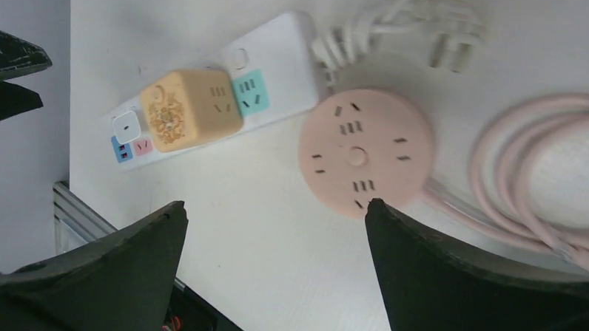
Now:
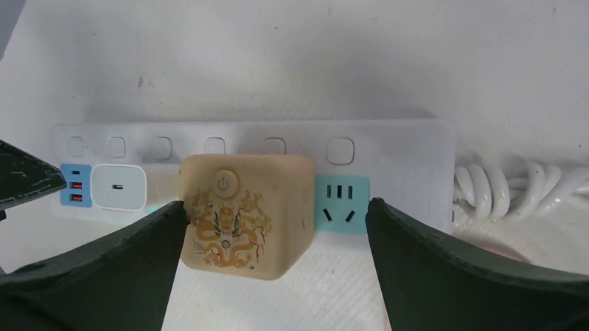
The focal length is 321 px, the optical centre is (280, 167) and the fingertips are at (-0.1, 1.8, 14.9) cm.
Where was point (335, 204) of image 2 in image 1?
[247, 95]
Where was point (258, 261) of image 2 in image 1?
[184, 130]
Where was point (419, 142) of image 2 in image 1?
[278, 33]
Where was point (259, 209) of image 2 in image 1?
[175, 100]
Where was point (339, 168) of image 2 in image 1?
[242, 70]
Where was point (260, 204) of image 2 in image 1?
[175, 97]
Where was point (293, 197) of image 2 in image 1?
[195, 89]
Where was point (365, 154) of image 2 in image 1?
[253, 54]
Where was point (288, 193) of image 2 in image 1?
[188, 86]
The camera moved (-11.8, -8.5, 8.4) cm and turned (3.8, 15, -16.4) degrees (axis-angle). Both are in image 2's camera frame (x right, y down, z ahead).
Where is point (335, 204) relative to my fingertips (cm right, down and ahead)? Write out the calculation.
In image 1: (247, 95)
Lens distortion: small
Corrected for the turn = (247, 95) rotated by (-3.8, -15, 16.4) degrees = (180, 95)
Parallax in x = 180 - 335 = -155 px
Pixels from centre = 180 - 280 = -100 px
Depth = (focal length * move right - pixels from centre * move ahead) / parallax = (321 * (-11.8) - (-100) * 8.4) / (-155) = (-3787.8 - (-840)) / (-155) = -2947.8 / (-155) = 19.0 cm
Right of the camera = (x - centre x) * depth / focal length = (335 - 280) * 19.0 / 321 = 3.3 cm
Down from the camera = (y - centre y) * depth / focal length = (204 - 167) * 19.0 / 321 = 2.2 cm
Offset = (right, down, depth) - fingertips = (3.3, 2.2, 19.0) - (-0.1, 1.8, 14.9) = (3.4, 0.4, 4.1) cm
Is that point where the fingertips would close? no
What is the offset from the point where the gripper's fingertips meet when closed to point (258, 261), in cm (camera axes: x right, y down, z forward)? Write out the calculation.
In image 1: (184, 130)
Lens distortion: small
Corrected for the turn = (184, 130) rotated by (-3.8, -15, 16.4) degrees = (98, 107)
Parallax in x = 98 - 258 = -160 px
Pixels from centre = 98 - 280 = -182 px
Depth = (focal length * move right - pixels from centre * move ahead) / parallax = (321 * (-11.8) - (-182) * 8.4) / (-160) = (-3787.8 - (-1528.8)) / (-160) = -2259 / (-160) = 14.1 cm
Right of the camera = (x - centre x) * depth / focal length = (258 - 280) * 14.1 / 321 = -1.0 cm
Down from the camera = (y - centre y) * depth / focal length = (261 - 167) * 14.1 / 321 = 4.1 cm
Offset = (right, down, depth) - fingertips = (-1.0, 4.1, 14.1) - (-0.1, 1.8, 14.9) = (-0.9, 2.3, -0.8) cm
Is that point where the fingertips would close? yes
